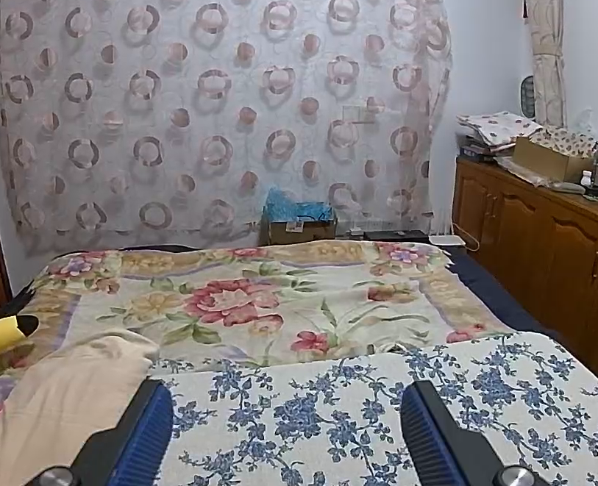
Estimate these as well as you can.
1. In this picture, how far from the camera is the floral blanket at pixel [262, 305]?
47.2 in
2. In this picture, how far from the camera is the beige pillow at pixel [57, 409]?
14.0 in
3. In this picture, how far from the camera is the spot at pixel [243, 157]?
83.2 in
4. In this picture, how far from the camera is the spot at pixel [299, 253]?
60.5 in
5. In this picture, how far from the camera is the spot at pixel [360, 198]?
88.7 in
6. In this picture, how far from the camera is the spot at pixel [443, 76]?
83.7 in
